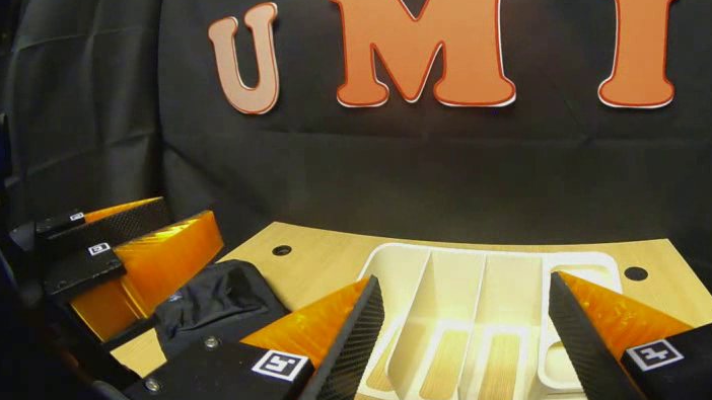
(1) Find the distance between the surface at (x=230, y=29) and the camera. I need it in inches.
Solution: approx. 26.0 inches
(2) What's the range from the camera to the white bookshelf at (x=460, y=323) (inches)?
Solution: approx. 18.1 inches
(3) If you measured straight from the surface at (x=230, y=29) to the white bookshelf at (x=460, y=323) with a ruler, what would you get (inches)?
Solution: approx. 33.2 inches
(4) Tell me the distance from the viewpoint to the surface at (x=182, y=184). I need it in inches.
Solution: approx. 33.9 inches
(5) Work out how far the surface at (x=613, y=309) is from the camera's viewpoint. I need it in inches.
Solution: approx. 3.5 inches
(6) The surface at (x=429, y=169) and the surface at (x=522, y=136): which is further from the camera?
Solution: the surface at (x=429, y=169)
(7) how far away is the surface at (x=518, y=157) from the camera in this shot
I need it in inches.
Solution: approx. 19.6 inches
(8) How far is the surface at (x=626, y=35) from me, looking through this camera (inches)?
Solution: approx. 11.4 inches
